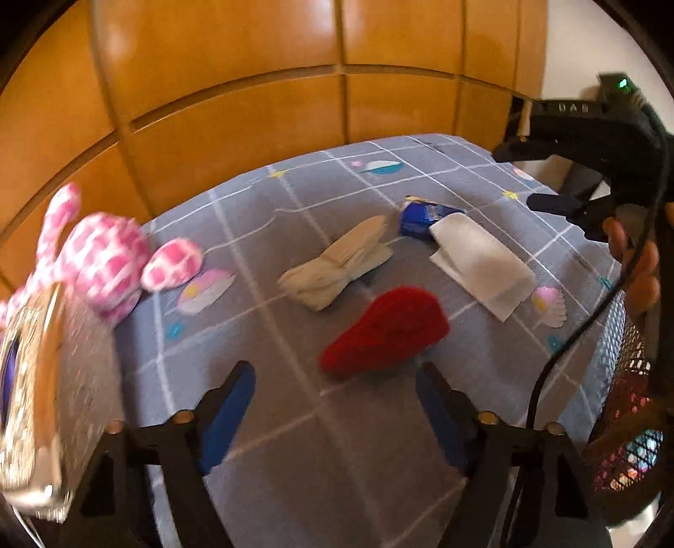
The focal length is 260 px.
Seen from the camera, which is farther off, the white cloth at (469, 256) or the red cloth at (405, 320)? the white cloth
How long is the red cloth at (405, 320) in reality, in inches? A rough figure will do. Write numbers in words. four inches
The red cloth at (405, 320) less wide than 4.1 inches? yes
